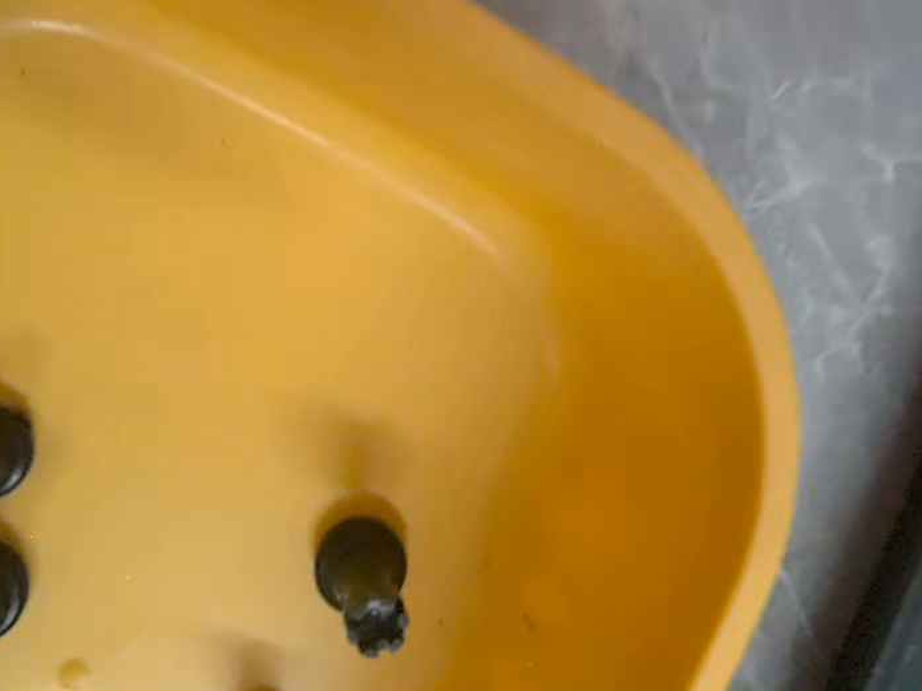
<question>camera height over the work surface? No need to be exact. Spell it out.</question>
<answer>seventeen centimetres</answer>
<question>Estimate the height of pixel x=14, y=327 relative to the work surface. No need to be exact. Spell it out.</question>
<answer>zero centimetres</answer>
